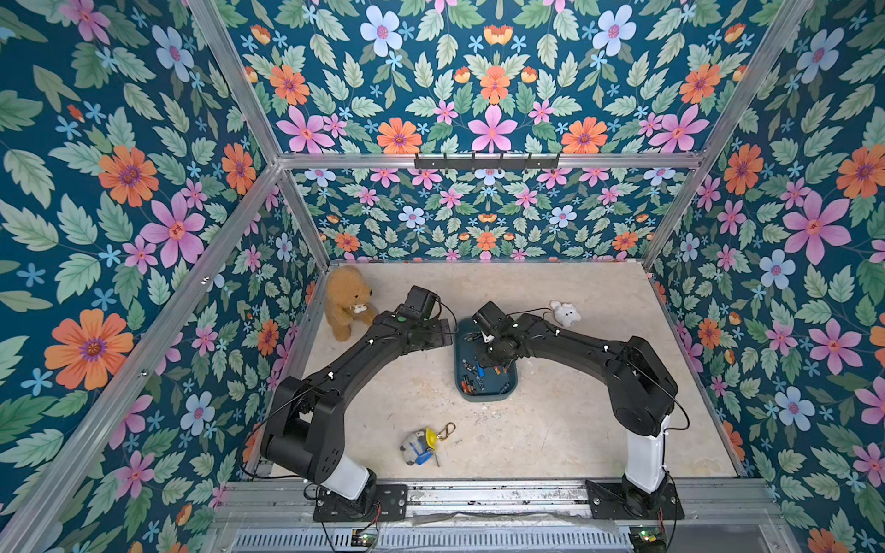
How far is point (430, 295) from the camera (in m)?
0.722
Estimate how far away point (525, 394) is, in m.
0.917
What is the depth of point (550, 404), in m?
0.904
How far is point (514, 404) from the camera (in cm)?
89.8
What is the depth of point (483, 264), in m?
1.240
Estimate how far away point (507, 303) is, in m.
1.112
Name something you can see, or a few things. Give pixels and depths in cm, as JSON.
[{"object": "keychain toy with yellow cap", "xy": [418, 446], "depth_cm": 79.1}]
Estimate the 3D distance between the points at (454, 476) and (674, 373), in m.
0.673
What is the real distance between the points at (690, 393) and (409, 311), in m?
0.786
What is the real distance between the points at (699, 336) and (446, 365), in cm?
75.5
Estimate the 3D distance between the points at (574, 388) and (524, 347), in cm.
36.1
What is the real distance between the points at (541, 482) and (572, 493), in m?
0.070
